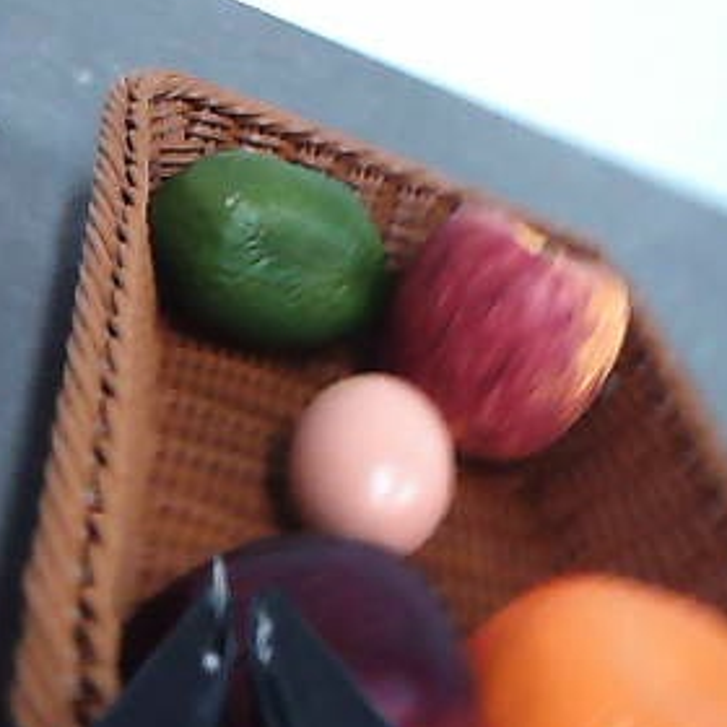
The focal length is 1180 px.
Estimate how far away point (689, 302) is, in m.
0.633
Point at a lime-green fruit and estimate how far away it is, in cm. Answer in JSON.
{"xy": [268, 245], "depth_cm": 34.7}
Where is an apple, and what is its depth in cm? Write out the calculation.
Location: (507, 331)
Endpoints: (398, 290), (598, 394)
Apparent size = sqrt((598 - 398)^2 + (394 - 290)^2) = 225 px
True size: about 6.8 cm
Depth = focal length * true size / apparent size = 1180 * 6.8 / 225 = 35.7 cm
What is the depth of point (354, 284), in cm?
36.2
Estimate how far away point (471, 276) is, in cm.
34.9
